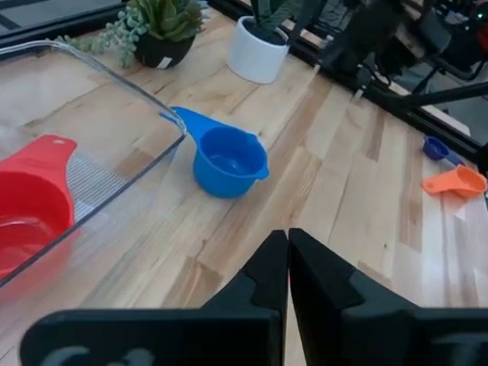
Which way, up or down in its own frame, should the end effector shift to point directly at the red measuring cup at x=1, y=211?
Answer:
It's down in the gripper's frame.
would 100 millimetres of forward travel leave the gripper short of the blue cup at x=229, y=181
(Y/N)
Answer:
Y
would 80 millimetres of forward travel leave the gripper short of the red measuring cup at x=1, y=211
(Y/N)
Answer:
Y
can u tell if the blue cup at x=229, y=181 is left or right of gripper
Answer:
Left, that's it.
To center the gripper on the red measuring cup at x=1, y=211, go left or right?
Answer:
Left.
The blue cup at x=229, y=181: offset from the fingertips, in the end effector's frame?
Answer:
You'd move 39 millimetres left, 59 millimetres down and 234 millimetres forward.
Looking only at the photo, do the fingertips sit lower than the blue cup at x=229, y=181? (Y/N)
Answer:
Y.
